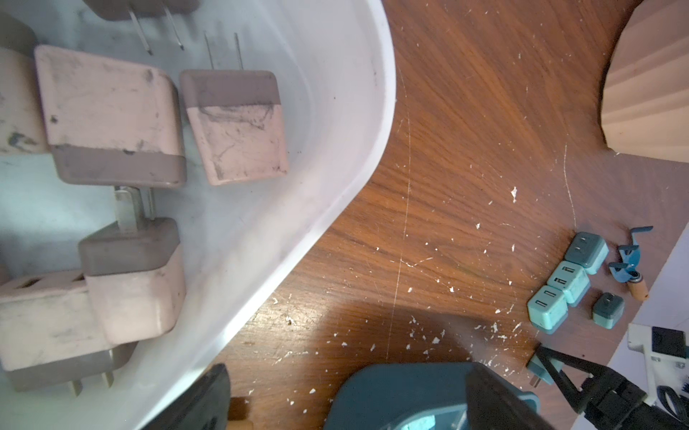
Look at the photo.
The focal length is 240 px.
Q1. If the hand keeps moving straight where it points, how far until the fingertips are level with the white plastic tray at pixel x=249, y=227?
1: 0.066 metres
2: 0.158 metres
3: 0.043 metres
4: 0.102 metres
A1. 1

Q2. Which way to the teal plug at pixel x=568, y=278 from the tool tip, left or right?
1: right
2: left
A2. 1

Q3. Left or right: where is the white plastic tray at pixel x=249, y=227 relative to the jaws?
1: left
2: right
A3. 1

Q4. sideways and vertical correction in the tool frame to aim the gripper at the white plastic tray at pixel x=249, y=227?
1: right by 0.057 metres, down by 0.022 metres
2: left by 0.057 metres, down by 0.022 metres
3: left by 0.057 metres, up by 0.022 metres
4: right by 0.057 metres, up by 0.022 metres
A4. 3

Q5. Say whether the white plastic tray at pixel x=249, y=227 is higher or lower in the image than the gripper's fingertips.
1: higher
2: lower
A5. 1

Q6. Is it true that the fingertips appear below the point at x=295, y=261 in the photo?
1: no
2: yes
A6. 2

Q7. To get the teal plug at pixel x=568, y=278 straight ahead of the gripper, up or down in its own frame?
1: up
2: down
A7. 2

